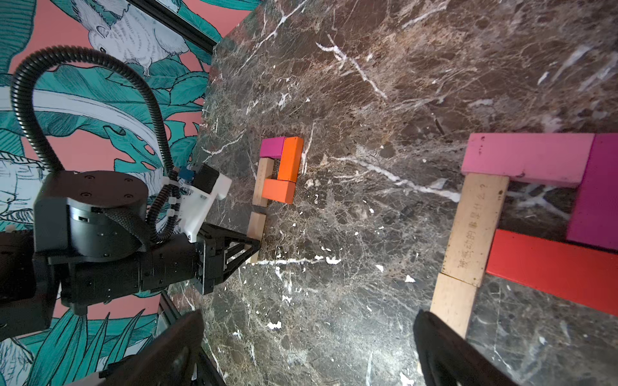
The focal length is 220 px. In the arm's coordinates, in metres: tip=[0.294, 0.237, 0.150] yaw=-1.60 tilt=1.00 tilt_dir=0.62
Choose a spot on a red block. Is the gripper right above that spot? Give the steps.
Red block: pixel (550, 274)
Where the gripper would land: (414, 293)
Error right in the picture ~ 0.084 m
Error up in the picture ~ 0.018 m
Picture right, in the arm's axes = (cos(yaw), sin(yaw)) = (cos(-1.60), sin(-1.60)) = (-0.029, -1.000)
Picture up, in the arm's axes = (-sin(yaw), cos(yaw)) = (1.000, -0.029)
Move = error right * picture right + error up * picture up = 0.084 * (-0.029, -1.000) + 0.018 * (1.000, -0.029) = (0.016, -0.085) m
Target = tip + move = (0.294, 0.237) + (0.016, -0.085) = (0.310, 0.152) m
Length of the move = sqrt(0.016**2 + (-0.085)**2) = 0.086 m
Lined up (within 0.02 m)? 0.086 >= 0.02, so no
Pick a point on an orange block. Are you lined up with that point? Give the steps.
Orange block: pixel (293, 145)
Where the gripper would land: (414, 293)
Error right in the picture ~ -0.137 m
Error up in the picture ~ 0.176 m
Picture right, in the arm's axes = (cos(yaw), sin(yaw)) = (cos(-1.60), sin(-1.60)) = (-0.029, -1.000)
Picture up, in the arm's axes = (-sin(yaw), cos(yaw)) = (1.000, -0.029)
Move = error right * picture right + error up * picture up = -0.137 * (-0.029, -1.000) + 0.176 * (1.000, -0.029) = (0.180, 0.132) m
Target = tip + move = (0.294, 0.237) + (0.180, 0.132) = (0.474, 0.369) m
Length of the move = sqrt(0.180**2 + 0.132**2) = 0.223 m
Lined up (within 0.02 m)? 0.223 >= 0.02, so no
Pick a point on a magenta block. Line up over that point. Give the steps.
Magenta block: pixel (271, 149)
Where the gripper would land: (414, 293)
Error right in the picture ~ -0.188 m
Error up in the picture ~ 0.188 m
Picture right, in the arm's axes = (cos(yaw), sin(yaw)) = (cos(-1.60), sin(-1.60)) = (-0.029, -1.000)
Picture up, in the arm's axes = (-sin(yaw), cos(yaw)) = (1.000, -0.029)
Move = error right * picture right + error up * picture up = -0.188 * (-0.029, -1.000) + 0.188 * (1.000, -0.029) = (0.193, 0.183) m
Target = tip + move = (0.294, 0.237) + (0.193, 0.183) = (0.487, 0.420) m
Length of the move = sqrt(0.193**2 + 0.183**2) = 0.266 m
Lined up already (within 0.02 m)? 0.266 >= 0.02, so no
